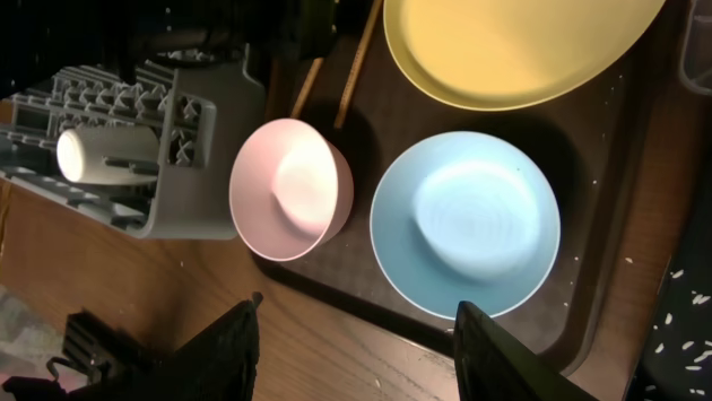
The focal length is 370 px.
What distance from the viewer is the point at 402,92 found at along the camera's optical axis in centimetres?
30.5

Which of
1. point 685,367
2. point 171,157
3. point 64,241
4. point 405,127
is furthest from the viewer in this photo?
point 64,241

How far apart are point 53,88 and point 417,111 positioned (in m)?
0.641

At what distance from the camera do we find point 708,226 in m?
0.208

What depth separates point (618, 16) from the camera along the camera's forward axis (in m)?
0.226

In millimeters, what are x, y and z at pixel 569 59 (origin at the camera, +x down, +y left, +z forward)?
(-94, -141, 243)

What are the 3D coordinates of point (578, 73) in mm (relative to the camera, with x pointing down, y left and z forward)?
(-82, -143, 236)

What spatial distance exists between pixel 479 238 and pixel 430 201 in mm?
46

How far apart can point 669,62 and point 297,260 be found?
1.020ft

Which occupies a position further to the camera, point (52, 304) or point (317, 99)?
point (52, 304)

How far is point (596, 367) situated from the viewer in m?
0.232

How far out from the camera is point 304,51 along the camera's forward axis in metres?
0.267

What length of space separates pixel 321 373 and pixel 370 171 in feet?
0.627

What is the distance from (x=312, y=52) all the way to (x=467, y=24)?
120mm

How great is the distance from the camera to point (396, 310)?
30.0 cm

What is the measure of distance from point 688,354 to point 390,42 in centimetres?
28.1

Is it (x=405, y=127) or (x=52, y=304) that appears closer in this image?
(x=405, y=127)

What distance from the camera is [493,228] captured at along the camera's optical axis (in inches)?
10.31

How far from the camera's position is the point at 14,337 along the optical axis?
2.682 feet

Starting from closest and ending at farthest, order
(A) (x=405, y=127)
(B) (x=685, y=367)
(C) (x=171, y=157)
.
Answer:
(B) (x=685, y=367)
(A) (x=405, y=127)
(C) (x=171, y=157)

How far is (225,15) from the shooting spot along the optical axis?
0.229m

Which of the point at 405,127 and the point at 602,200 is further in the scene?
the point at 405,127

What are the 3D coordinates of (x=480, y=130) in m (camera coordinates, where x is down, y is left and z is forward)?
(-0.052, -0.093, 0.273)
